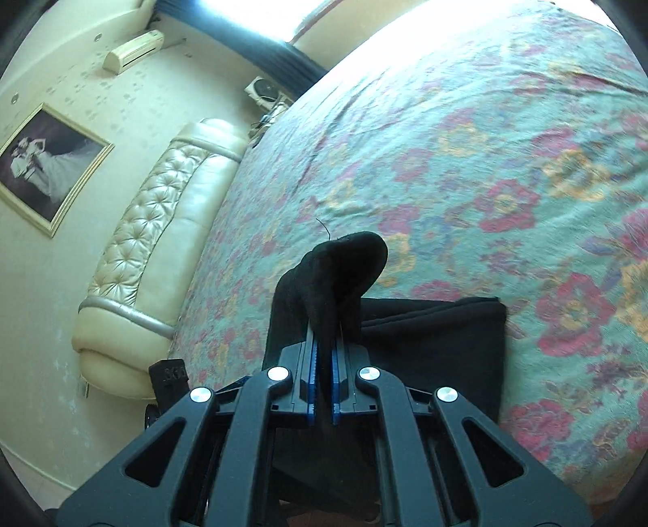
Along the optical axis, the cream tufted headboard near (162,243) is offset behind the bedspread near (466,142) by 89 cm.
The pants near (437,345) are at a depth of 21 cm.
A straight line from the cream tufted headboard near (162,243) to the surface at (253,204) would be 69 cm long.
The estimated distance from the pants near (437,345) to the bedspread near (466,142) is 28 cm.
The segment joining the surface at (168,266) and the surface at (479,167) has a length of 137 cm.
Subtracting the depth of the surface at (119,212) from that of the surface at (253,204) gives -33 cm.
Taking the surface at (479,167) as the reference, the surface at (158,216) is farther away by 96 cm.
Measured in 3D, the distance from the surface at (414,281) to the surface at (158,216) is 146 cm.
